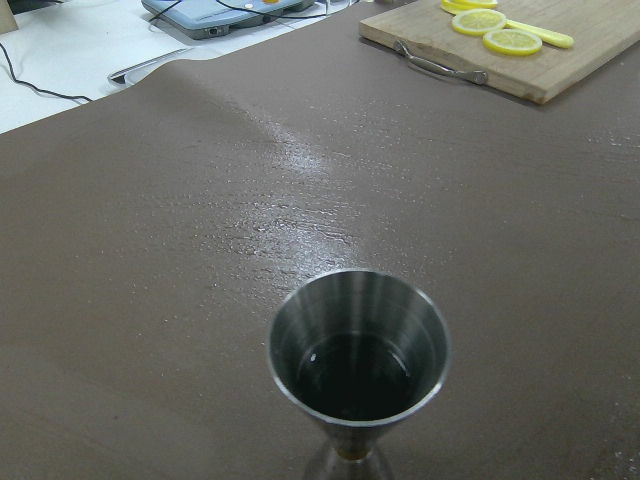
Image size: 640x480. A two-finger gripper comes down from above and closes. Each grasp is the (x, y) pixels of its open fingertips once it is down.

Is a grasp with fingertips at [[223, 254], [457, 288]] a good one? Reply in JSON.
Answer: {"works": false, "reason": "misses"}

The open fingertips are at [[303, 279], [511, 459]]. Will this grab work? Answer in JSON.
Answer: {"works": true}

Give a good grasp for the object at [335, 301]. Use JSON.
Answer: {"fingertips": [[237, 380], [472, 402]]}

